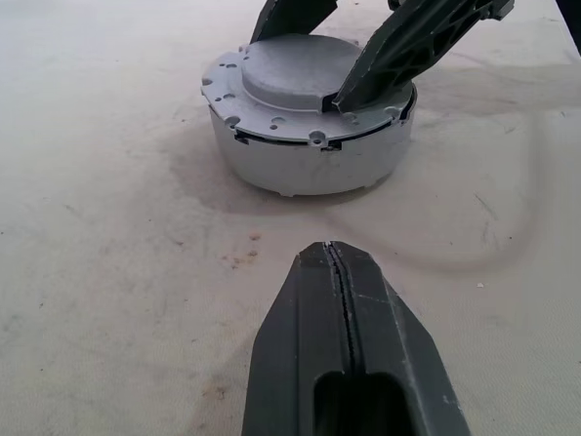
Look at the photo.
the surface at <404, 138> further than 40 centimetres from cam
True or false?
False.

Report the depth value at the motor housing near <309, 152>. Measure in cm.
Around 14.0 centimetres.

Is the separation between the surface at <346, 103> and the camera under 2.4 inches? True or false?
False.

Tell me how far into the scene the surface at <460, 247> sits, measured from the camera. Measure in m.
Around 0.142 metres.

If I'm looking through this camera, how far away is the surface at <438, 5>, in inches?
Around 5.3 inches.

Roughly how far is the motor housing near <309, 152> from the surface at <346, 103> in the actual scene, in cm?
Around 2.4 centimetres.

